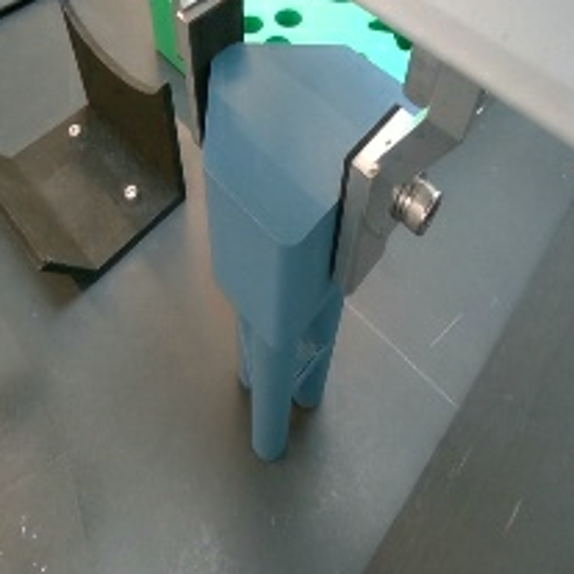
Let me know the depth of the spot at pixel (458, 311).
28.1 cm
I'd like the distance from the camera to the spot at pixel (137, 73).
38.1 cm
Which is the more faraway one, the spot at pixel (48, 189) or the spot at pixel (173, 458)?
the spot at pixel (48, 189)
